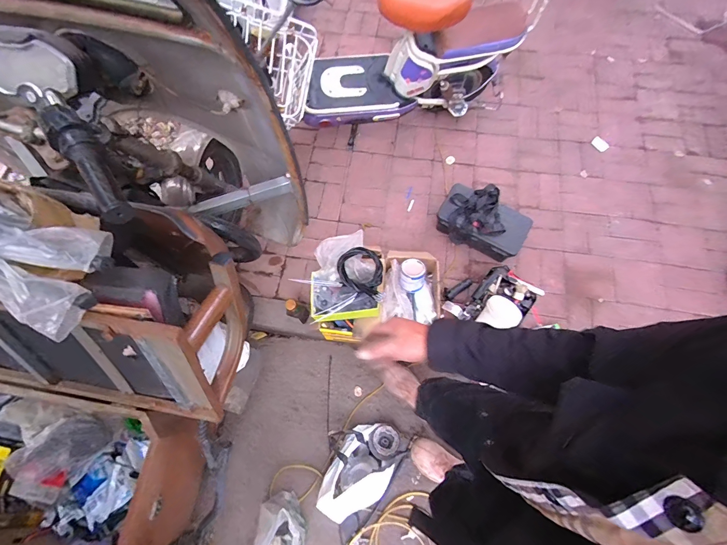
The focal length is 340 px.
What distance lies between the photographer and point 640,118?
1729 millimetres

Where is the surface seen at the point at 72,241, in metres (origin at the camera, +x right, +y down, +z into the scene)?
(-0.448, -0.048, 0.521)

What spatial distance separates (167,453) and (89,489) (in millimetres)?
235

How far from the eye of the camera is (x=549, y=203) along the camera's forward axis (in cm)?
156.7

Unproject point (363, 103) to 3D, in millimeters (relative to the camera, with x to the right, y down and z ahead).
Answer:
(1, -750, 1501)

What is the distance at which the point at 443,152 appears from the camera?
168.8 cm

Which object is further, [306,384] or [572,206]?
[572,206]

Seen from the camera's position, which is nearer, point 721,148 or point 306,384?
point 306,384

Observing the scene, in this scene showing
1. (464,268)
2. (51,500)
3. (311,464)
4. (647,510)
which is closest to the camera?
(647,510)

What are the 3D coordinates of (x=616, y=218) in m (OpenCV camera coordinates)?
(1.137, -0.241, 1.524)

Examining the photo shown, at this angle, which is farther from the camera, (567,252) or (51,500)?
(567,252)

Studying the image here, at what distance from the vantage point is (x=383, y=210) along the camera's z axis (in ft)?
5.225

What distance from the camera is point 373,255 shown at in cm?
117.6

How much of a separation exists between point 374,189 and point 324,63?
22.03 inches

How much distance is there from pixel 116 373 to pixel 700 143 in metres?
2.530

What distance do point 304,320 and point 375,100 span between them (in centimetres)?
99.8

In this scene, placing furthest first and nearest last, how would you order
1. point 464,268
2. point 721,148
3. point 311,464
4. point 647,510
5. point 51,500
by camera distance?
point 721,148 → point 464,268 → point 311,464 → point 51,500 → point 647,510

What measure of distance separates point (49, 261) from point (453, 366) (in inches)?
24.69

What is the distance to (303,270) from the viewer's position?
57.26 inches

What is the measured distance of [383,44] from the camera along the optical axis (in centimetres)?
187.3

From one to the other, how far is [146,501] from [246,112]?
0.933 meters

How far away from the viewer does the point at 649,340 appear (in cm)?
32.9

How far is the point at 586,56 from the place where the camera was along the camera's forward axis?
68.61 inches
